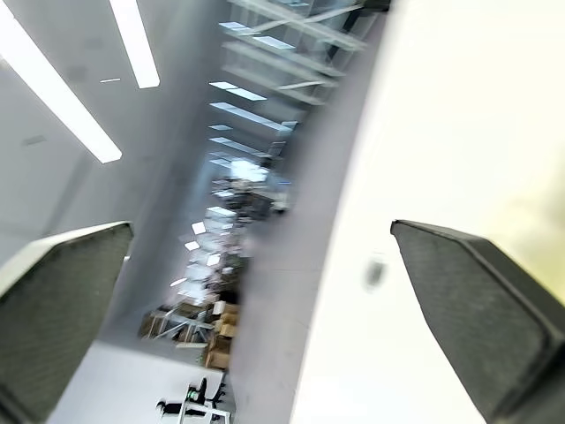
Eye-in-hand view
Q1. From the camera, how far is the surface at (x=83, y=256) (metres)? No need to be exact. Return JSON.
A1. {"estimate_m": 0.07}

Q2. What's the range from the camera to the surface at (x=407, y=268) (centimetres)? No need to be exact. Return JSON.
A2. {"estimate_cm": 9}

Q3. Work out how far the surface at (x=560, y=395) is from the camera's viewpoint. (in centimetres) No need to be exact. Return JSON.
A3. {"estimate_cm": 4}

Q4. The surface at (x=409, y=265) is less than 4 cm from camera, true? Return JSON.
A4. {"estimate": false}

